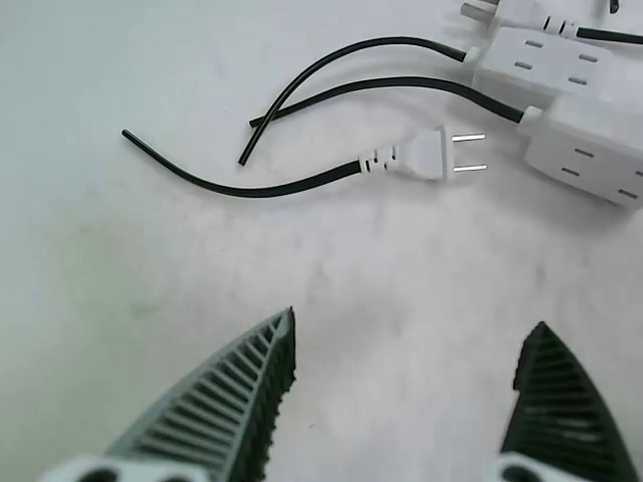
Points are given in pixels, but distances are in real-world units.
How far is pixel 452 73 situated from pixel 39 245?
0.188m

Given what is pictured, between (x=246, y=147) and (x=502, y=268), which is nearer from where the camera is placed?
(x=502, y=268)

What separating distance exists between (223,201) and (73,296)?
0.071m

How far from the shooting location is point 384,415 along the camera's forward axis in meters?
0.158

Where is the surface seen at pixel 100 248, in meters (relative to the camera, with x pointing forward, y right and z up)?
(0.188, -0.086, -0.005)

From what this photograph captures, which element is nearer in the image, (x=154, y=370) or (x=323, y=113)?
(x=154, y=370)

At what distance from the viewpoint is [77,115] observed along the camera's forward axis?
8.19 inches

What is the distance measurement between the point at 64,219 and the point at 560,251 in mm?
197

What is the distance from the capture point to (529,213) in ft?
0.562

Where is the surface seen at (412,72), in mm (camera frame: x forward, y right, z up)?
(196, 43, 70)

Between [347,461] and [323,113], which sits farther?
[323,113]

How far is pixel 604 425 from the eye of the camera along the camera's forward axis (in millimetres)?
87

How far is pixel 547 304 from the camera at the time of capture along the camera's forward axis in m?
0.162

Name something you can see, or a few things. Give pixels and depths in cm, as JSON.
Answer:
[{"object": "two-prong plug", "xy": [418, 159], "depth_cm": 17.1}]

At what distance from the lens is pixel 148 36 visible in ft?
0.709

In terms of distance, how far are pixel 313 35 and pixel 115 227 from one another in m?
0.120

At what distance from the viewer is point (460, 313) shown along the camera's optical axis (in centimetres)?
16.4

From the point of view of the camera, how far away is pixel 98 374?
6.87 inches
